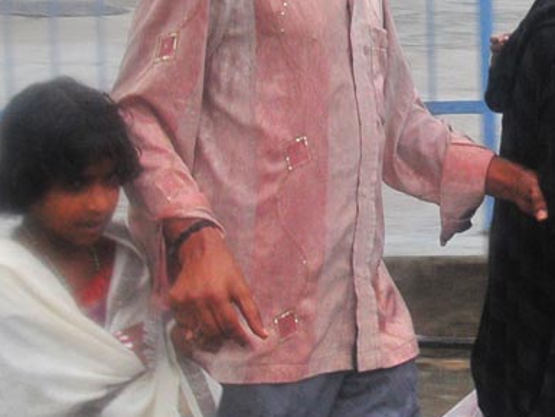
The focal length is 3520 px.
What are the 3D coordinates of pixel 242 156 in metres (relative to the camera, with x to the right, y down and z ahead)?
(-0.05, -0.08, 5.28)

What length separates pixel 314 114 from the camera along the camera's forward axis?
5.27 metres

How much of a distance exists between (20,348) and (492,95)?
1490mm

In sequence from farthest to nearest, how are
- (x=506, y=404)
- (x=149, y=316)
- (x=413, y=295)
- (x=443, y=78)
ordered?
(x=443, y=78) > (x=413, y=295) > (x=506, y=404) > (x=149, y=316)

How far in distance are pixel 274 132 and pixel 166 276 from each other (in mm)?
291

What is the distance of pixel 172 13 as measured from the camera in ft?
16.9

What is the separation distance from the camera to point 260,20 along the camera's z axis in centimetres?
520

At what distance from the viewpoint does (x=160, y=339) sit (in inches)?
203

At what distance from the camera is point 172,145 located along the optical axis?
5201 millimetres

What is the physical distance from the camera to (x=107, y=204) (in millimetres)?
5041

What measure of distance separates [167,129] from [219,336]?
44 centimetres

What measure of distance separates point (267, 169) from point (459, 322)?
5174 mm

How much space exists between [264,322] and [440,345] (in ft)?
16.8

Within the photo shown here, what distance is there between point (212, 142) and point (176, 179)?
0.86 feet

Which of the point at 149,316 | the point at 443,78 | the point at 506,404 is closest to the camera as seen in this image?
the point at 149,316

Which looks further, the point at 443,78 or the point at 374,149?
the point at 443,78

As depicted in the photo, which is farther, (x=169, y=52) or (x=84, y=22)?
(x=84, y=22)

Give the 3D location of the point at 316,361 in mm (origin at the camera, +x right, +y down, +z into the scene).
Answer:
(59, 233, 5364)

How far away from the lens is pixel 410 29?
15.1 m

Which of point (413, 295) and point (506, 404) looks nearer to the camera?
point (506, 404)

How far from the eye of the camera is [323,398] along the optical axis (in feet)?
17.7

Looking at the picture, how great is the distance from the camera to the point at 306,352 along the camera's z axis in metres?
5.34

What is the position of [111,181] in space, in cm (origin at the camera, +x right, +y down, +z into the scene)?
(-24, -4, 506)
